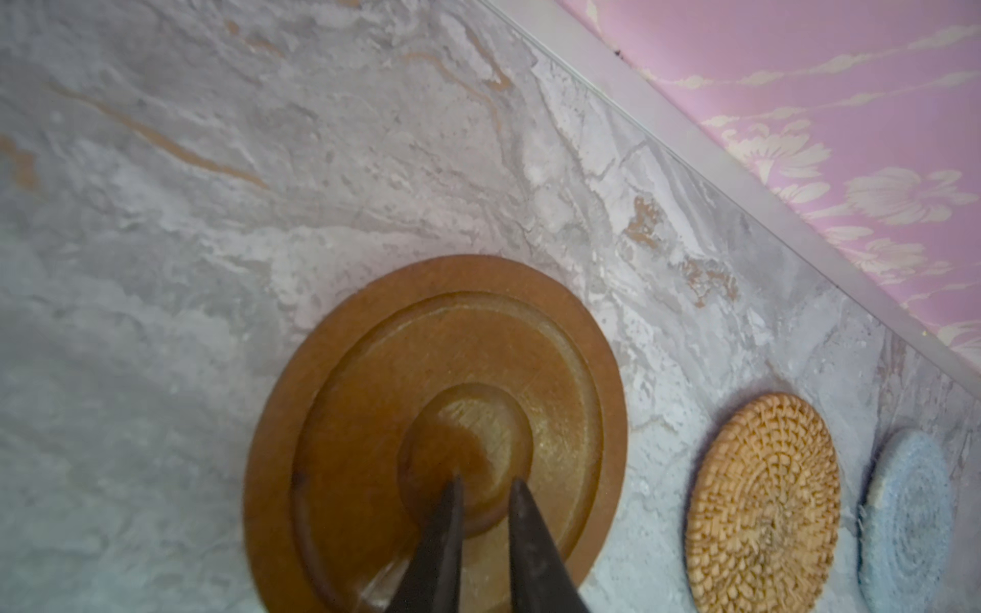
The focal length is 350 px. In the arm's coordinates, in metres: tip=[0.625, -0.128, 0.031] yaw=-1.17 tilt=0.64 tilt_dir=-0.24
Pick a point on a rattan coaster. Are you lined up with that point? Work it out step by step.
Rattan coaster: at (761, 537)
Where the gripper would land, going straight down: (478, 493)
Error right in the picture ≈ 0.139 m
Error up in the picture ≈ -0.047 m
Picture right, in the arm's axes = (cos(yaw), sin(yaw)) = (cos(-1.17), sin(-1.17)) = (0.390, -0.921)
Picture up, in the arm's axes = (-sin(yaw), cos(yaw)) = (0.921, 0.390)
Move = error right × picture right + error up × picture up = 0.139 × (0.390, -0.921) + (-0.047) × (0.921, 0.390) = (0.011, -0.146) m
Target = tip + move = (0.625, -0.128) + (0.011, -0.146) = (0.636, -0.274) m
Distance to move = √(0.011² + (-0.146)²) = 0.146 m
Lined up (within 0.02 m)? 0.146 ≥ 0.02, so no
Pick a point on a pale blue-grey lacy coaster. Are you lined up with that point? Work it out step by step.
Pale blue-grey lacy coaster: at (887, 567)
Where the gripper would land, going straight down: (478, 493)
Error right in the picture ≈ 0.249 m
Error up in the picture ≈ -0.087 m
Picture right, in the arm's axes = (cos(yaw), sin(yaw)) = (cos(-1.17), sin(-1.17)) = (0.390, -0.921)
Picture up, in the arm's axes = (-sin(yaw), cos(yaw)) = (0.921, 0.390)
Move = error right × picture right + error up × picture up = 0.249 × (0.390, -0.921) + (-0.087) × (0.921, 0.390) = (0.017, -0.263) m
Target = tip + move = (0.625, -0.128) + (0.017, -0.263) = (0.642, -0.391) m
Distance to move = √(0.017² + (-0.263)²) = 0.264 m
Lined up (within 0.02 m)? 0.264 ≥ 0.02, so no
